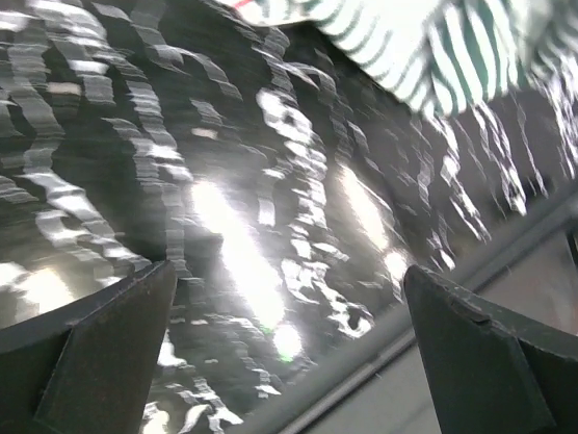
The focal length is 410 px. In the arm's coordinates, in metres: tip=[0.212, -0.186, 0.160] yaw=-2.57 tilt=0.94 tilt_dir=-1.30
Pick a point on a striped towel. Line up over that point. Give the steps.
Striped towel: pixel (449, 40)
Spot straight below the gripper: (211, 253)
Error right in the image: about 0.187 m
Error up in the image: about 0.176 m
Image right, in the arm's axes = (cos(yaw), sin(yaw)) = (cos(-2.57), sin(-2.57)) = (-0.841, -0.541)
Image up, in the arm's axes = (-sin(yaw), cos(yaw)) = (0.541, -0.841)
Move = error right * image right + error up * image up = 0.187 * (-0.841, -0.541) + 0.176 * (0.541, -0.841) = (-0.062, -0.249) m
Goal = tip + move = (0.212, -0.186) + (-0.062, -0.249) = (0.150, -0.435) m
Length of the move = sqrt((-0.062)^2 + (-0.249)^2) = 0.257 m
Already lined up (within 0.02 m)? 0.257 >= 0.02, so no
